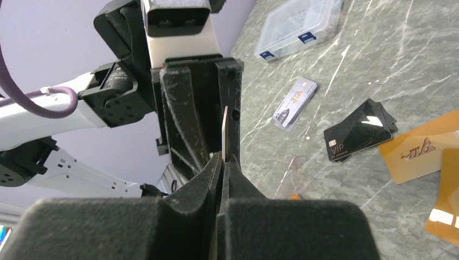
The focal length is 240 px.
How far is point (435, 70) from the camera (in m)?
0.276
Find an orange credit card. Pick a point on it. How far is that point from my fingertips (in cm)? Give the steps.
Where the fingertips would meet: at (224, 158), depth: about 14.9 cm
Orange credit card: at (412, 151), depth: about 26.1 cm
Ahead = object depth - fingertip depth = 26.1 - 14.9 = 11.2 cm
Right of the fingertips: about 20.6 cm
Down from the fingertips: about 0.7 cm
Total distance = sqrt(ahead^2 + right^2 + down^2) = sqrt(11.2^2 + 20.6^2 + 0.7^2) = 23.5 cm
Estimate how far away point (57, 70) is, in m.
0.659
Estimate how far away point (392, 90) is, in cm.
30.9
